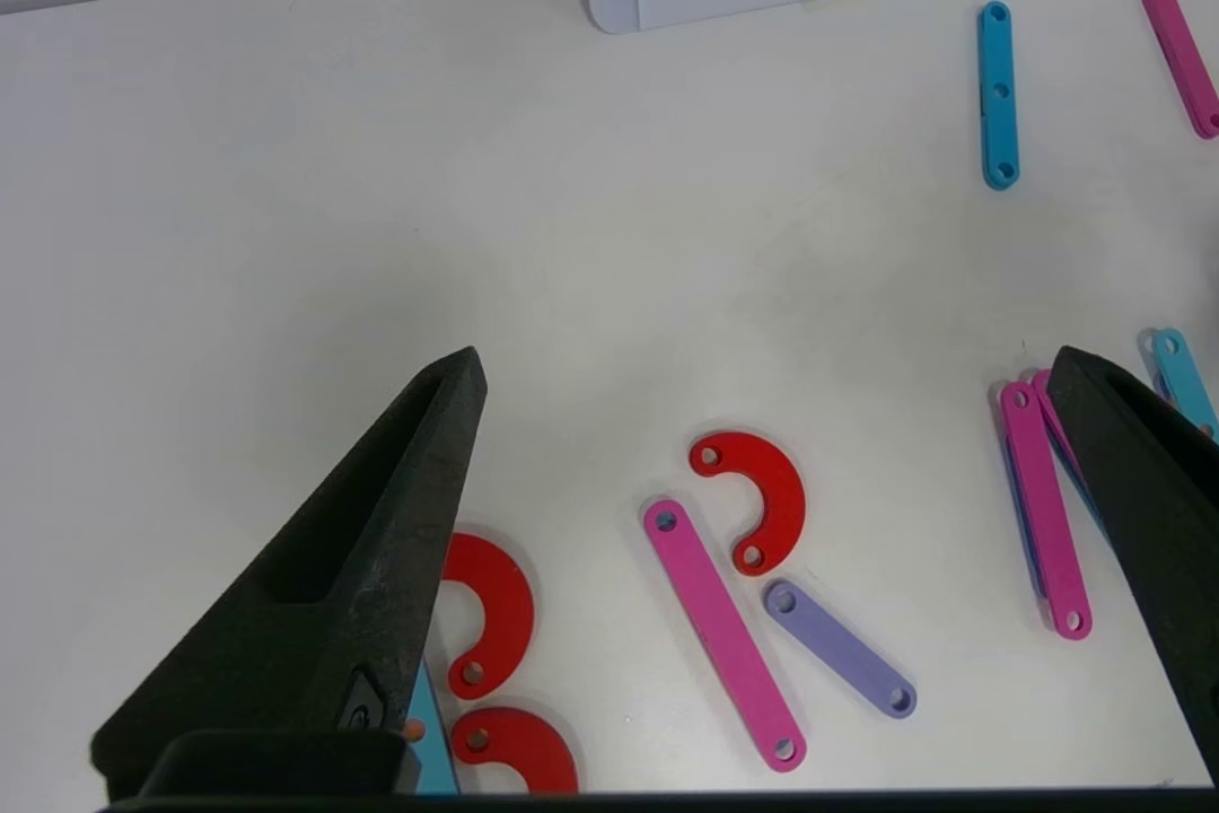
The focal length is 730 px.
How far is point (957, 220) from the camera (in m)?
0.402
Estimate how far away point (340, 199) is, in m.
0.344
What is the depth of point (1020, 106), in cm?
42.8
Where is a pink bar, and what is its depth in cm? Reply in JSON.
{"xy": [719, 628], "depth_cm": 32.3}
